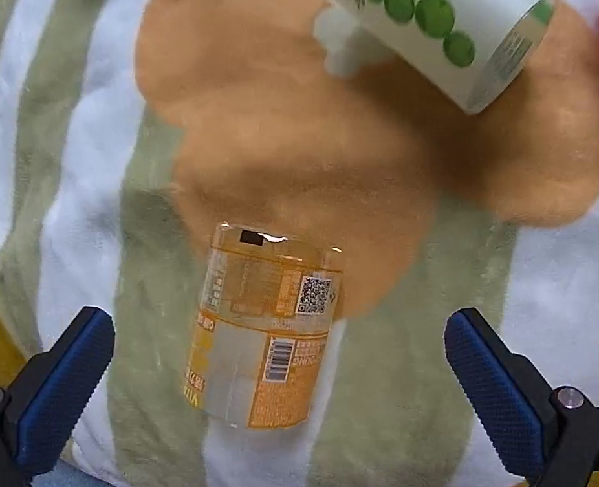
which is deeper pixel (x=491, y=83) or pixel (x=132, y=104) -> pixel (x=132, y=104)
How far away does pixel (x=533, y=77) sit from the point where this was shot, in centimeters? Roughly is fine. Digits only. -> 15
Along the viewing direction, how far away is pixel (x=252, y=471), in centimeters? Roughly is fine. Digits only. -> 20
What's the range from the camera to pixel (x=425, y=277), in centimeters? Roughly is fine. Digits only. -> 17
